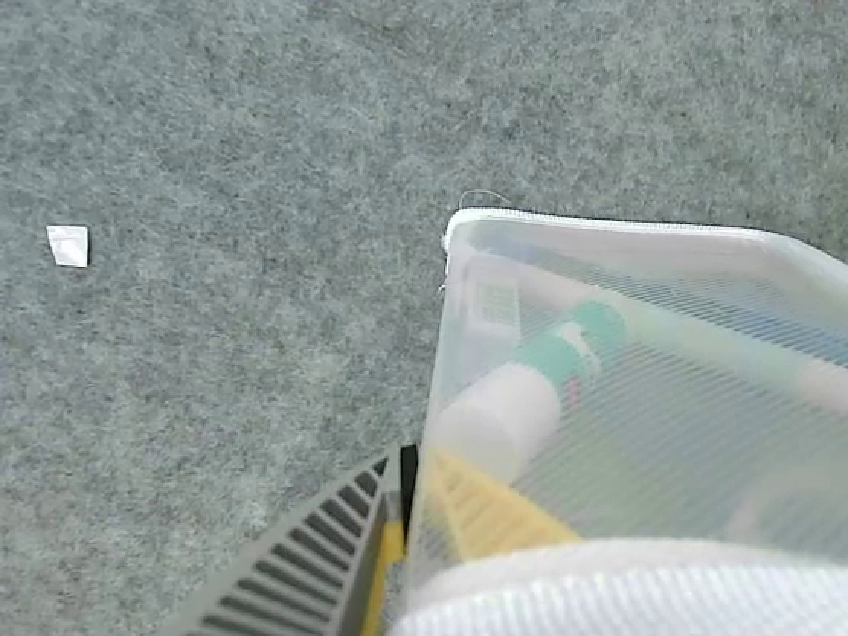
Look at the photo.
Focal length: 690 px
deeper of the grey table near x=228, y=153 and the long pale tube = the grey table
breadth of the small white scrap = 0.013 metres
the small white scrap camera distance = 0.246 metres
